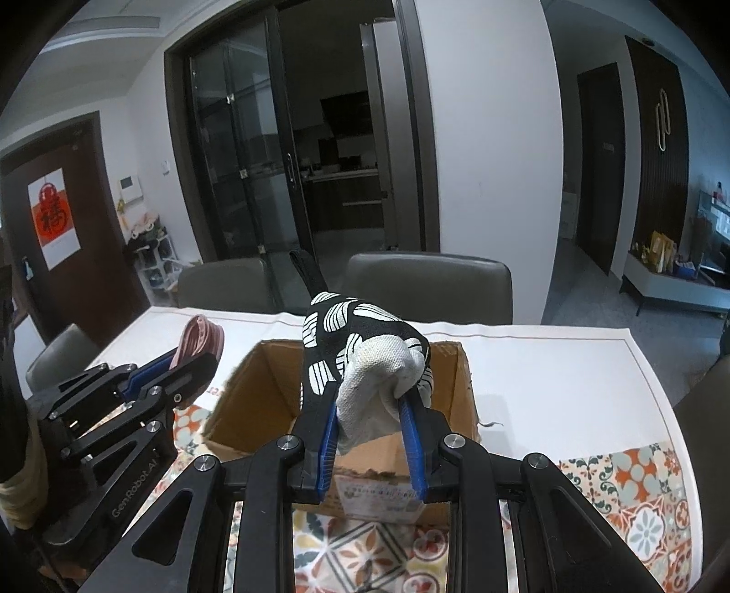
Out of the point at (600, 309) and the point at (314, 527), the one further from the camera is the point at (600, 309).
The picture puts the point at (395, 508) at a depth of 20.1 cm.
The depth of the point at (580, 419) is 30.5 cm.
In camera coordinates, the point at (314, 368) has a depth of 12.7 cm.
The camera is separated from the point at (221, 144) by 130.2 cm.
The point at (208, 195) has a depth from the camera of 150.6 cm.
